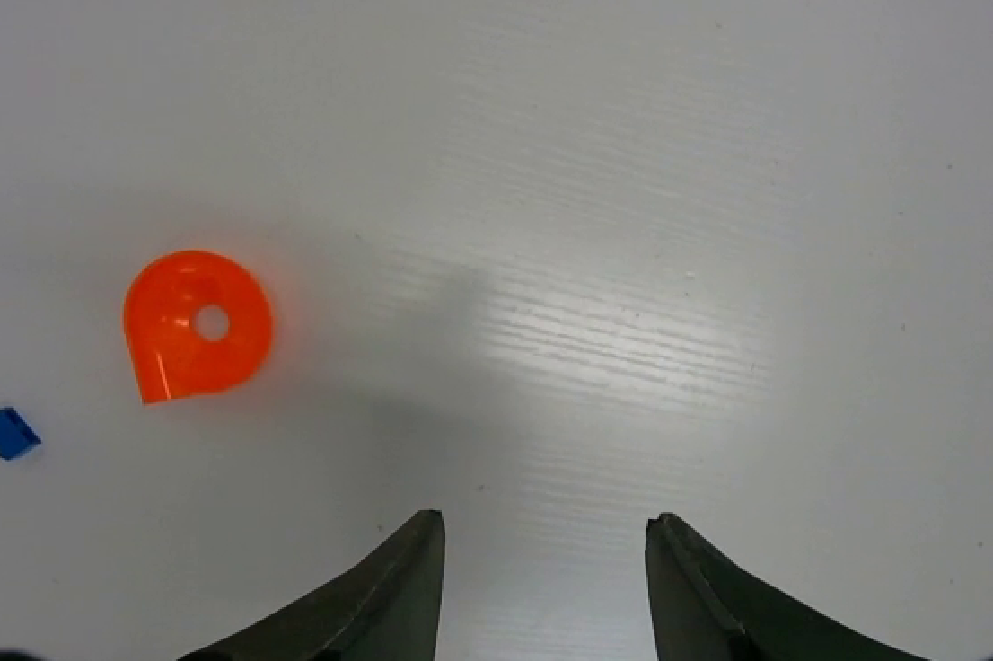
**Would you need to subtract from the blue lego at pixel (8, 431)'s x-coordinate to reach the centre's x?**
no

**If the blue lego at pixel (8, 431) slid sideways at a constant speed, which way, left or right, would get it out of the photo sooner?**
left

**Would taping a card over the right half of the image leave the round orange plastic dish at pixel (178, 363) mostly uncovered?**
yes

